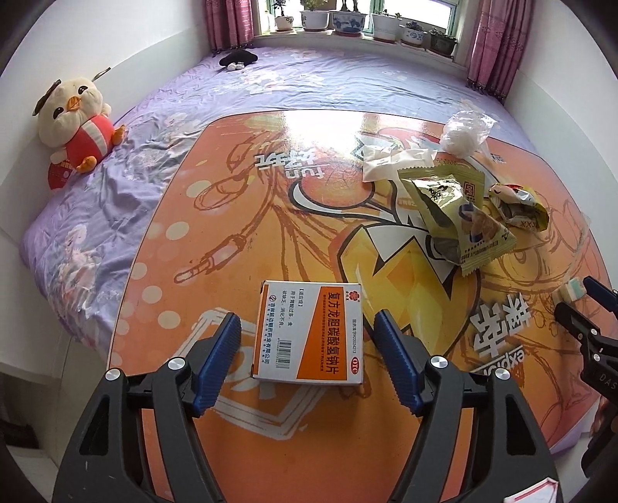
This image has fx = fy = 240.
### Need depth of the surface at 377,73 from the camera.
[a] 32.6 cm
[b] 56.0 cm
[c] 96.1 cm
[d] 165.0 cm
[c] 96.1 cm

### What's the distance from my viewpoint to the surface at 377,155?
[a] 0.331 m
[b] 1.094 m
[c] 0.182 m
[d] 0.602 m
[c] 0.182 m

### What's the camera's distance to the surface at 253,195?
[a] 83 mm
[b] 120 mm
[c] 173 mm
[c] 173 mm

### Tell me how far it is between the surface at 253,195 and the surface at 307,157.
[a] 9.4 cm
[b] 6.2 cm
[b] 6.2 cm

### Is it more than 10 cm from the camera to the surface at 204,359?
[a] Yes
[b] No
[b] No

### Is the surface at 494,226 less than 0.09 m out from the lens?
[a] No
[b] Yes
[a] No

